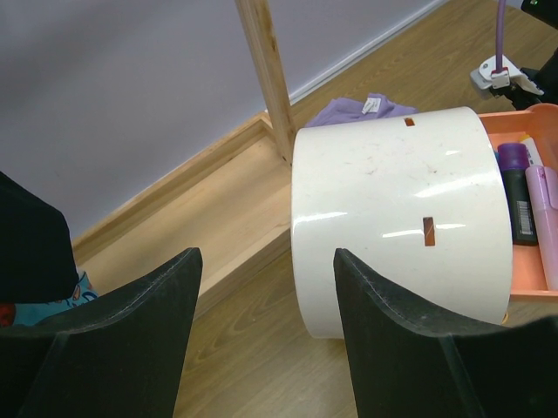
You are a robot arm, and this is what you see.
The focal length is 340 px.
How far must the end effector move forward until its tips are level with the pink marker? Answer in a sentence.
In the gripper's forward direction, the gap from the tips to the pink marker measures 0.134 meters.
Does the pink marker appear on the left or right relative to the tool tip? Answer in a sentence.
To reach the pink marker, the hand has to go right.
